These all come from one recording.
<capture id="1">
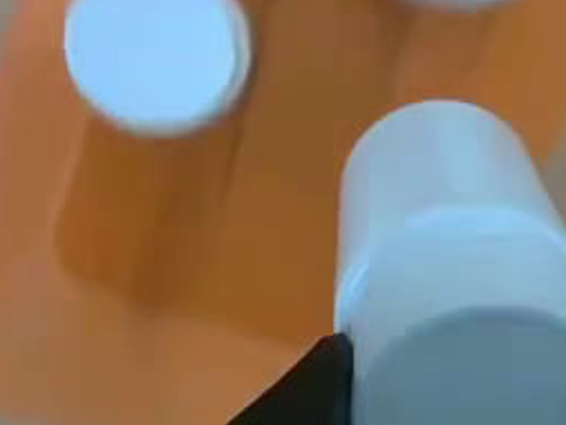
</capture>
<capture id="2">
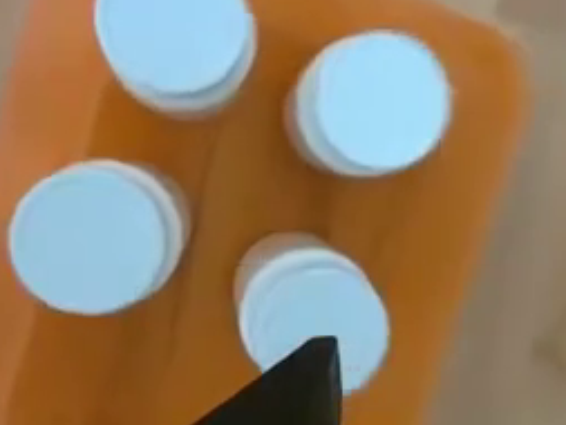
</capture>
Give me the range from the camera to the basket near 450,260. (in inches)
10.8
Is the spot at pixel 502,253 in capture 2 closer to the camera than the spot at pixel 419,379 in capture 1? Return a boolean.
False
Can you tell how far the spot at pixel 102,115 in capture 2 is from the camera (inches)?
10.2
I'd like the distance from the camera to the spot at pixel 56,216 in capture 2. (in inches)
7.2
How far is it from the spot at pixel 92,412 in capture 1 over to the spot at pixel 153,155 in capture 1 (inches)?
3.9
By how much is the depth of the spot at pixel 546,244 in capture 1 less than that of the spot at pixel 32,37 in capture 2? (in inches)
6.4
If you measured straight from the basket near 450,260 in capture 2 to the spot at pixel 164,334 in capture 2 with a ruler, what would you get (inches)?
4.3
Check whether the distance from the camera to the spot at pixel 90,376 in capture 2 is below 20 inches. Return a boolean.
True
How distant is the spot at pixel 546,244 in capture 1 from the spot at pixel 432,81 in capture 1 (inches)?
6.5
